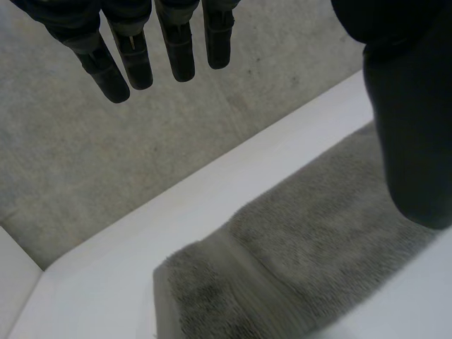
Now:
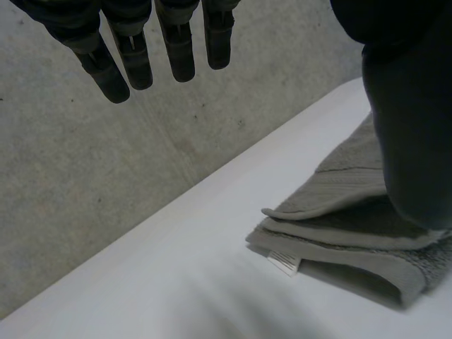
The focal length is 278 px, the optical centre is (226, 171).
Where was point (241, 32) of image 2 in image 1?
out of view
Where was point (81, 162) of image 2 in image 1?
[140, 111]
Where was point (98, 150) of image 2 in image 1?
[156, 100]
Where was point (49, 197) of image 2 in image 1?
[112, 143]
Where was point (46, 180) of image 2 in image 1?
[109, 126]
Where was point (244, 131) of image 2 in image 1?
[296, 89]
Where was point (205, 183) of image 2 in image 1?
[255, 139]
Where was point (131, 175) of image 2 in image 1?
[185, 127]
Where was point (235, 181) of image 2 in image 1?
[289, 137]
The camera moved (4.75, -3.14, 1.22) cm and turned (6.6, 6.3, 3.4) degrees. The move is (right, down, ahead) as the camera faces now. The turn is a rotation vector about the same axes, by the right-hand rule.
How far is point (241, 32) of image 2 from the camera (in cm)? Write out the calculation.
In image 1: out of view, so can't triangulate
Depth ≈ 78.1 cm
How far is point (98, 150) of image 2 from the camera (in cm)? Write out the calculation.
In image 1: (156, 100)
Lens distortion: small
With the camera's turn undone = (156, 100) rotated by (-6.6, -6.3, -3.4) degrees = (121, 137)
Parallax in x = 121 − 98 = 23 px
Pixels from centre = 121 − 226 = -105 px
Depth = (focal length × move right − pixels from centre × move ahead) / parallax = (278 × 4.75 − (-105) × 1.22) / 23 = (1320.5 − (-128.1)) / 23 = 1448.6 / 23 = 63.0 cm
